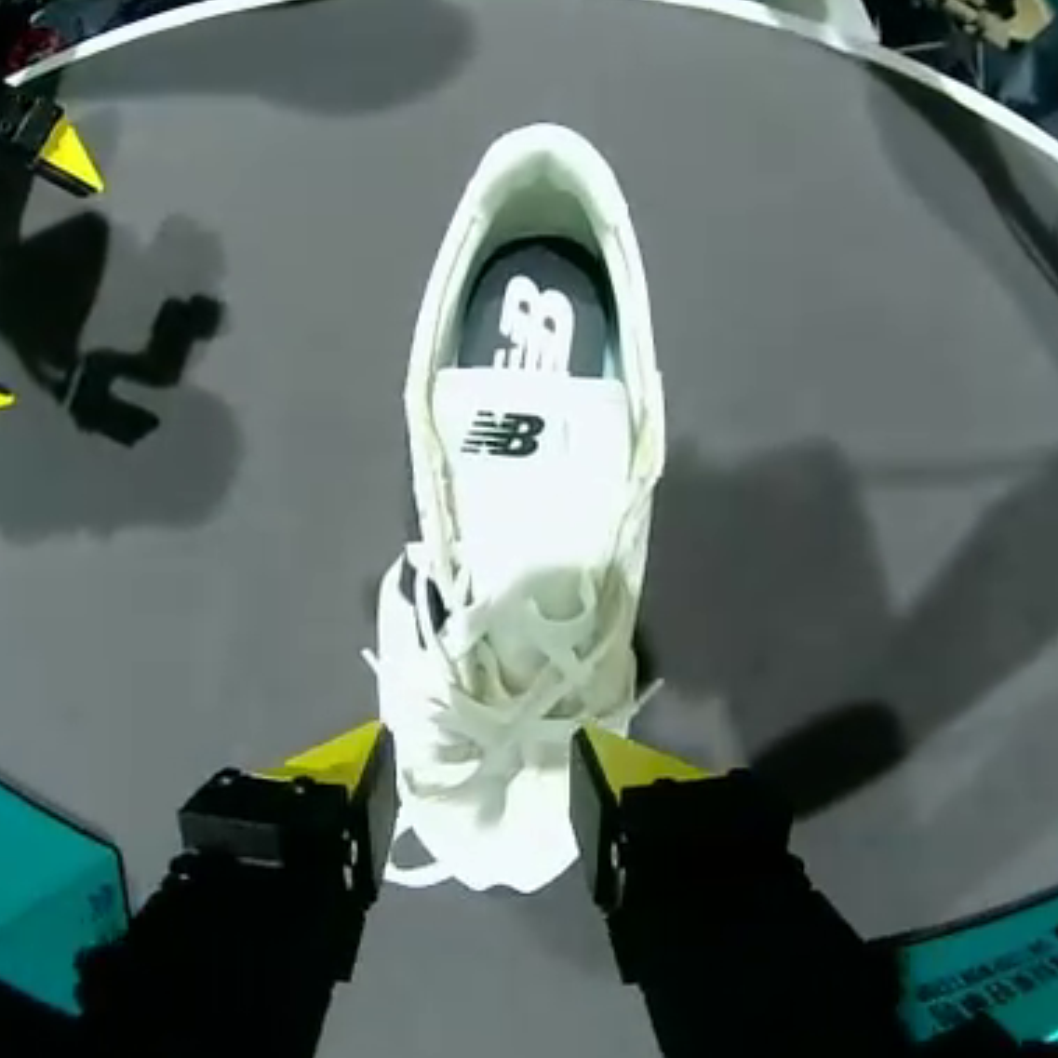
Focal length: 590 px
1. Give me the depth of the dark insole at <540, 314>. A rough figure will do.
The camera is 23 cm from the dark insole at <540, 314>.
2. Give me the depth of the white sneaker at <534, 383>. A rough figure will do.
The camera is 18 cm from the white sneaker at <534, 383>.
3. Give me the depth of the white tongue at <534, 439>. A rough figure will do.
The camera is 18 cm from the white tongue at <534, 439>.
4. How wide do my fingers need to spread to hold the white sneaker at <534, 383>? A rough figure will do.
7 cm, roughly.
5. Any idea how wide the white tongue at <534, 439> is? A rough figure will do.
Somewhere near 5 cm.
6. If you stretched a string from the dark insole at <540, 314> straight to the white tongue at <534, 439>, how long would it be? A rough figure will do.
Just about 8 cm.
